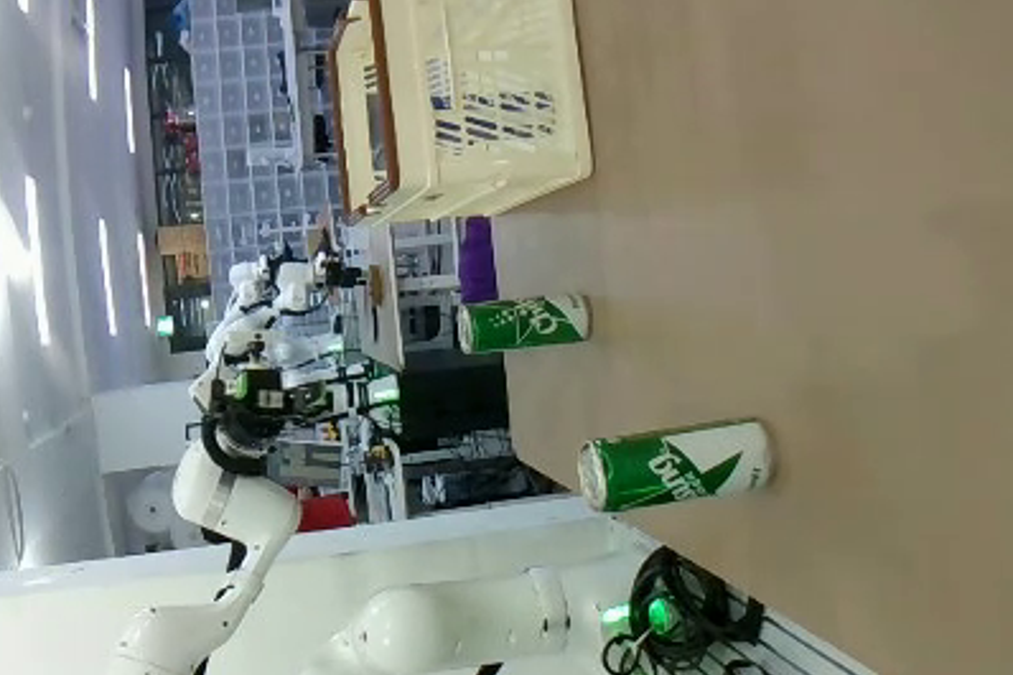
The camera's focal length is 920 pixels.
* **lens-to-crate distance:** 835 millimeters
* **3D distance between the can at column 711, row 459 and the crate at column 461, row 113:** 433 millimeters
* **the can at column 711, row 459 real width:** 48 millimeters
